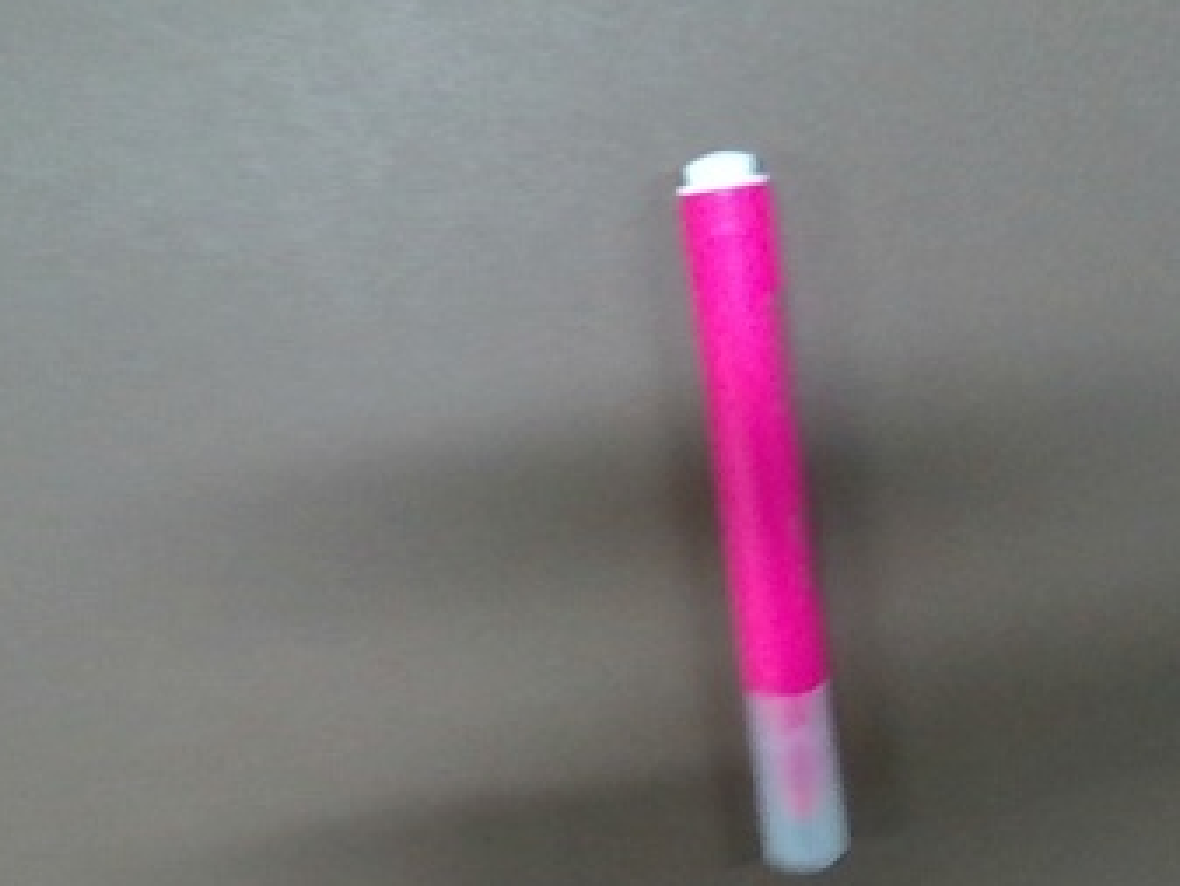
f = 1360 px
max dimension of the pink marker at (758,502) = 13.8 cm
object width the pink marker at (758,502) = 1.6 cm
